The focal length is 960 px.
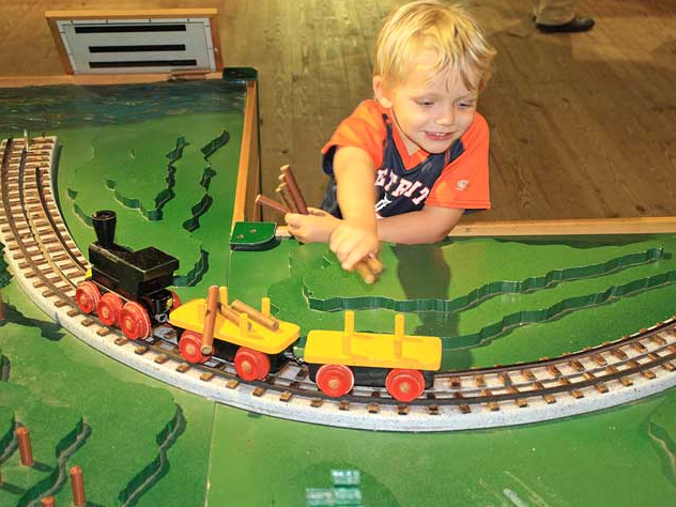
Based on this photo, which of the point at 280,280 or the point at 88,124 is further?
the point at 88,124

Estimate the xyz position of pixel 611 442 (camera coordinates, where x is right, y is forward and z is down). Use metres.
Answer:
(0.57, 2.02, 0.39)

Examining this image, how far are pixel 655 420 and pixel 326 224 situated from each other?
899mm

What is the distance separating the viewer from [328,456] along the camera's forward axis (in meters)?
1.95

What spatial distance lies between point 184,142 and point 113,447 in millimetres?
1702

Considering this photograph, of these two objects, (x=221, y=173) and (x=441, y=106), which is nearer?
(x=441, y=106)

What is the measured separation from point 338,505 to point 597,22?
21.1 ft

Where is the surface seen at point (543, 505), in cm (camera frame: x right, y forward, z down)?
(39, 184, 48)

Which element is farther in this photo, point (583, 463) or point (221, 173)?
point (221, 173)

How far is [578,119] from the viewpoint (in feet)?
19.5

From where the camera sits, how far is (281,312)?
237 cm

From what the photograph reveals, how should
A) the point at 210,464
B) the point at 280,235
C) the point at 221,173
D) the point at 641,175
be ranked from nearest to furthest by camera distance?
the point at 210,464 < the point at 280,235 < the point at 221,173 < the point at 641,175

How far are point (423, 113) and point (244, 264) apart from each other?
0.67 meters

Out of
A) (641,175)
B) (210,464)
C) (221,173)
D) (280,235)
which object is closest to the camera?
(210,464)

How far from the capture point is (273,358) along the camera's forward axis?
83.2 inches

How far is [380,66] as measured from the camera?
2333 mm

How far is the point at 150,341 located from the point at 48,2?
6.29 metres

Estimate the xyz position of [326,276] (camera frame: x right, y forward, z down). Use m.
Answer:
(-0.03, 2.48, 0.06)

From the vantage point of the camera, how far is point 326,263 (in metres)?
2.55

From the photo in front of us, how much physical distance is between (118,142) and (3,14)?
4.65 metres

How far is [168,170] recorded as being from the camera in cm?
320

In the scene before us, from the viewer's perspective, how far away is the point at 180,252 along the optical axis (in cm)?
271

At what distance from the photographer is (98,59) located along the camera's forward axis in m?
3.90
